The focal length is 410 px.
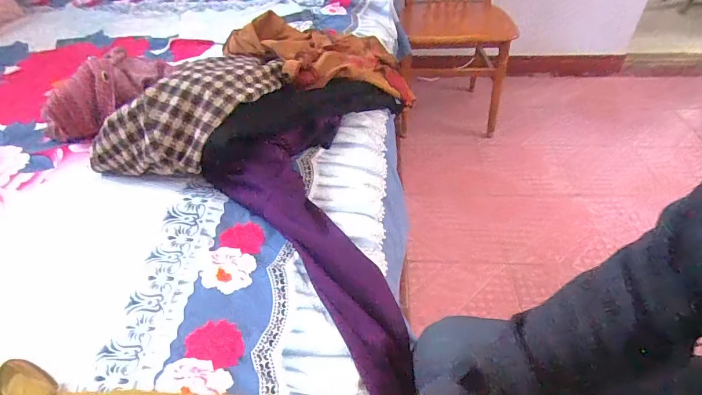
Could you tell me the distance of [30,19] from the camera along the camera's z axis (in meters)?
1.298

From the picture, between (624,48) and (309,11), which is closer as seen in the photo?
(309,11)

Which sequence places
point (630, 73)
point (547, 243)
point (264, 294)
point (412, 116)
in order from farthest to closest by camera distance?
point (630, 73) > point (412, 116) > point (547, 243) > point (264, 294)

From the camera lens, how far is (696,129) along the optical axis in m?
1.682

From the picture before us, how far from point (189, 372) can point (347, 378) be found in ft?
0.631

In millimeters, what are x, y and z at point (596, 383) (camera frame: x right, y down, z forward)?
(234, 177, 388)

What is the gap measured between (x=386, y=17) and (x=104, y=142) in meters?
0.991

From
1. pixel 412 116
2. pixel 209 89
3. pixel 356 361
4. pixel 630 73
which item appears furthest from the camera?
pixel 630 73

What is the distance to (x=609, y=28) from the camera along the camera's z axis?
2.062m

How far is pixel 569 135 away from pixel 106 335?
1759mm

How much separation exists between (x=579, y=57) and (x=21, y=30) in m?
2.294

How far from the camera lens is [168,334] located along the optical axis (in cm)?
53.3

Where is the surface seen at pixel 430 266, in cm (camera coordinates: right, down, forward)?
(23.7, 20.5, 121.3)

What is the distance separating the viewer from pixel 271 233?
2.220ft

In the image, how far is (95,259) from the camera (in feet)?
2.068

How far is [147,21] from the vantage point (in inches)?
51.96

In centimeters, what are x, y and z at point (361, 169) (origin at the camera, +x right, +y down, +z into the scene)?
(2.2, -5.5, 81.7)

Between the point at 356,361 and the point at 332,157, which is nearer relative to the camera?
the point at 356,361

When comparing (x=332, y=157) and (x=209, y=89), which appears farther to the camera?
(x=332, y=157)

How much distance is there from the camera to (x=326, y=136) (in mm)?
876

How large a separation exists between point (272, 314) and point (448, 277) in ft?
2.414

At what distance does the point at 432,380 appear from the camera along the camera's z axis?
477 millimetres

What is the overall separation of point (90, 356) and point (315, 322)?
11.03 inches
